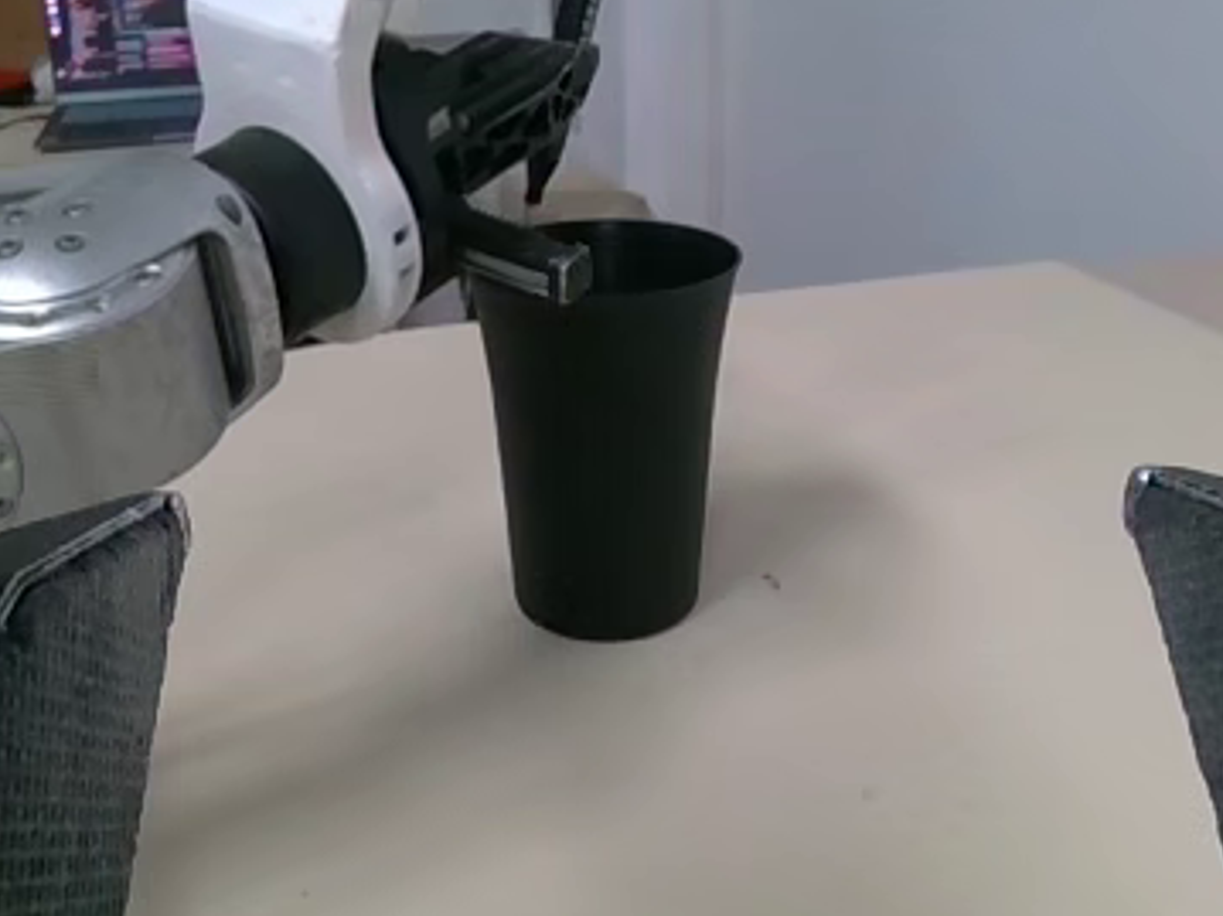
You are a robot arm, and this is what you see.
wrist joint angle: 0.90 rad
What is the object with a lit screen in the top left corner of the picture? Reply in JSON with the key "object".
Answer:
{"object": "laptop"}
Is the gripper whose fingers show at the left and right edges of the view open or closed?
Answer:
open
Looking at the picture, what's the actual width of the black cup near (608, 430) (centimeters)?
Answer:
About 6.3 centimeters.
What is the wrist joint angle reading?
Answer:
0.90 rad
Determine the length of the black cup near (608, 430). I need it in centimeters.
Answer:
I make the black cup near (608, 430) about 12.8 centimeters.
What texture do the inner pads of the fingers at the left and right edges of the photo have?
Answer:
a woven, fabric-like texture
